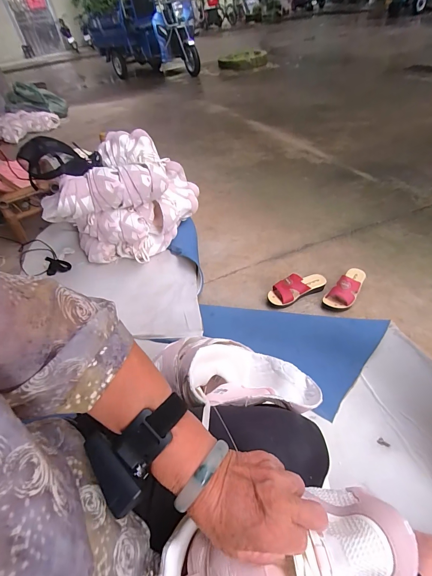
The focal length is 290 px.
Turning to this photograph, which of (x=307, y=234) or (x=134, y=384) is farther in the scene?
(x=307, y=234)

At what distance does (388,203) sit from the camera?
58.19 inches

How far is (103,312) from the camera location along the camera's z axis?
269 mm

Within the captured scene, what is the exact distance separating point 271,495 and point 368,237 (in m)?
1.273

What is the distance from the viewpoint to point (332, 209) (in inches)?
56.11

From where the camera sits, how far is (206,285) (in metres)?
1.099

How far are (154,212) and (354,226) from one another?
89.4 centimetres

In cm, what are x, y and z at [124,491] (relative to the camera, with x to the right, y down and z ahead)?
(-7.8, 17.4, 25.1)

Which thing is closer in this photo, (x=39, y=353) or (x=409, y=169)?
(x=39, y=353)

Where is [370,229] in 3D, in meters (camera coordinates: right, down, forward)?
(0.698, -0.266, 1.325)

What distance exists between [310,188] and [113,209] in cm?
100.0

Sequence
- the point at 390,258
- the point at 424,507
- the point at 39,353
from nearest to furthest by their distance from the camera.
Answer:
the point at 39,353
the point at 424,507
the point at 390,258

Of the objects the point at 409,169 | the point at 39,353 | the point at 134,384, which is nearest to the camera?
the point at 39,353

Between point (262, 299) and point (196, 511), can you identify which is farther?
point (262, 299)

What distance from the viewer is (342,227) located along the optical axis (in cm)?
133.0

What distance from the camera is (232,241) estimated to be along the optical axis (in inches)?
51.03

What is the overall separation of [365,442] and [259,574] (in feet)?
1.822

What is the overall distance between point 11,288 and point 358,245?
1.278 meters

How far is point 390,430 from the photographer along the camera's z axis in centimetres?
70.0

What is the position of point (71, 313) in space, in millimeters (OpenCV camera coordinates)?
(-125, 23, 254)

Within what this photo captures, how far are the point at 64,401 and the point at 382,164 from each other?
216.3cm

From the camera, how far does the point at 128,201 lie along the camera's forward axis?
41.40 inches

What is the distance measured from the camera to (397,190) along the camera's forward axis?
1.575 metres
